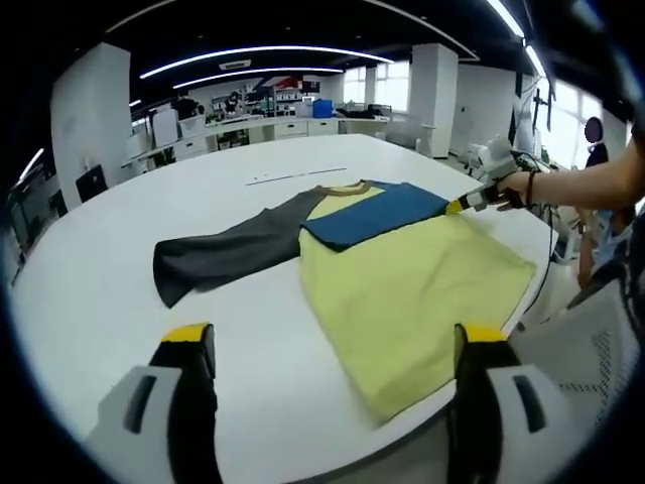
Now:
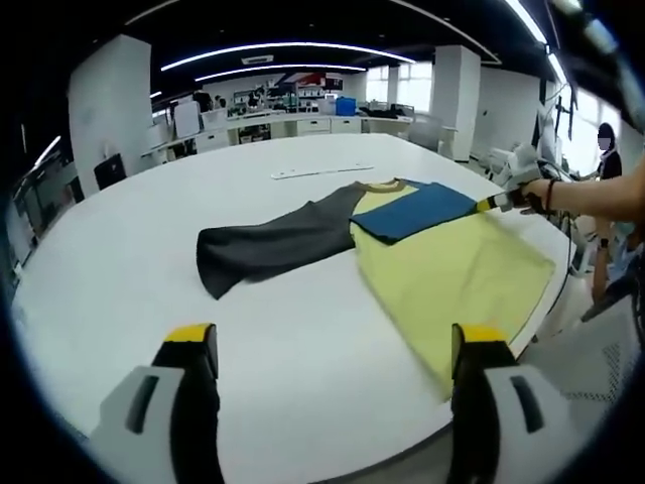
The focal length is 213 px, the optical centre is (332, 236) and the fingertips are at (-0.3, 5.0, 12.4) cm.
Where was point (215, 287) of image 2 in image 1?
[168, 297]
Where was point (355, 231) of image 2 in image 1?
[303, 238]
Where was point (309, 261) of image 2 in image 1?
[257, 270]
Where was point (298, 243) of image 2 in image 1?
[247, 252]
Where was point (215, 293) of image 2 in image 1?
[168, 303]
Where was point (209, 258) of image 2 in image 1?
[163, 269]
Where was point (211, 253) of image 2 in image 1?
[165, 264]
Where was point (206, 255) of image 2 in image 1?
[161, 266]
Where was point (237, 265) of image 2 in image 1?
[188, 276]
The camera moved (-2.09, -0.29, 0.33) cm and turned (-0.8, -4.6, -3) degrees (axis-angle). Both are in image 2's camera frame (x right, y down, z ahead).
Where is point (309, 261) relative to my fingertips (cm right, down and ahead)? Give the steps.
In image 1: (257, 270)
Lens distortion: too large to triangulate
Depth ≈ 28.1 cm
Right of the camera = (x − centre x) × depth / focal length = (309 − 332) × 28.1 / 213 = -3.0 cm
Down from the camera = (y − centre y) × depth / focal length = (261 − 236) × 28.1 / 213 = 3.3 cm
From the fingertips = (right, down, depth) − fingertips = (-3.0, 3.3, 28.1) − (-0.3, 5.0, 12.4) = (-2.7, -1.7, 15.7) cm
Is that point where the fingertips would close? no
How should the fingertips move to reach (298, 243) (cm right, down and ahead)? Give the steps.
In image 1: (247, 252)
Lens distortion: too large to triangulate
Depth ≈ 30.8 cm
Right of the camera = (x − centre x) × depth / focal length = (298 − 332) × 30.8 / 213 = -4.9 cm
Down from the camera = (y − centre y) × depth / focal length = (243 − 236) × 30.8 / 213 = 1.0 cm
From the fingertips = (right, down, depth) − fingertips = (-4.9, 1.0, 30.8) − (-0.3, 5.0, 12.4) = (-4.6, -4.0, 18.4) cm
Is that point where the fingertips would close? no
